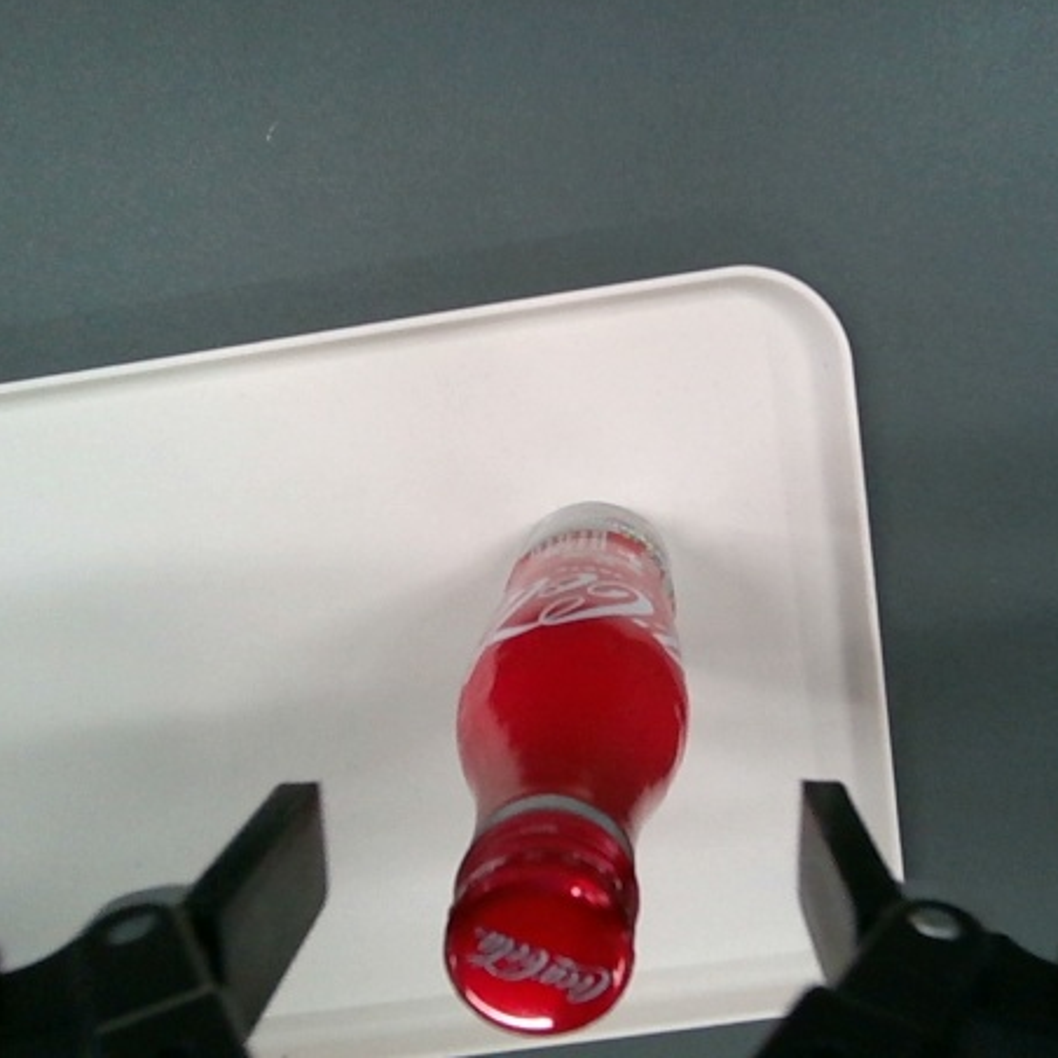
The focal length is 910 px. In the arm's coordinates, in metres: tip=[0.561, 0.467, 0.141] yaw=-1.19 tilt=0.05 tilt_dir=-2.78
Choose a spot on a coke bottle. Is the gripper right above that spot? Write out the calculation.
Coke bottle: pixel (569, 731)
Going straight down, the gripper lands at: (551, 807)
Offset right in the picture ≈ 0.003 m
Offset up in the picture ≈ 0.007 m
Picture right, in the arm's axes = (cos(yaw), sin(yaw)) = (cos(-1.19), sin(-1.19)) = (0.372, -0.928)
Picture up, in the arm's axes = (-sin(yaw), cos(yaw)) = (0.928, 0.372)
Move = offset right × picture right + offset up × picture up = 0.003 × (0.372, -0.928) + 0.007 × (0.928, 0.372) = (0.008, 0.000) m
New position = tip + move = (0.561, 0.467) + (0.008, 0.000) = (0.569, 0.467) m
Distance to move = √(0.008² + 0.000²) = 0.008 m
Lined up (within 0.02 m)? 0.008 < 0.02, so yes
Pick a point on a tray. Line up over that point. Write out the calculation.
Tray: pixel (200, 614)
Going straight down, the gripper lands at: (551, 807)
Offset right in the picture ≈ -0.133 m
Offset up in the picture ≈ -0.012 m (measured in the arm's xy plane; from this camera angle, the point appears above the landing spot)
Picture right, in the arm's axes = (cos(yaw), sin(yaw)) = (cos(-1.19), sin(-1.19)) = (0.372, -0.928)
Picture up, in the arm's axes = (-sin(yaw), cos(yaw)) = (0.928, 0.372)
Move = offset right × picture right + offset up × picture up = -0.133 × (0.372, -0.928) + (-0.012) × (0.928, 0.372) = (-0.061, 0.119) m
New position = tip + move = (0.561, 0.467) + (-0.061, 0.119) = (0.500, 0.586) m
Distance to move = √((-0.061)² + 0.119²) = 0.134 m
Already lined up (within 0.02 m)? 0.134 ≥ 0.02, so no
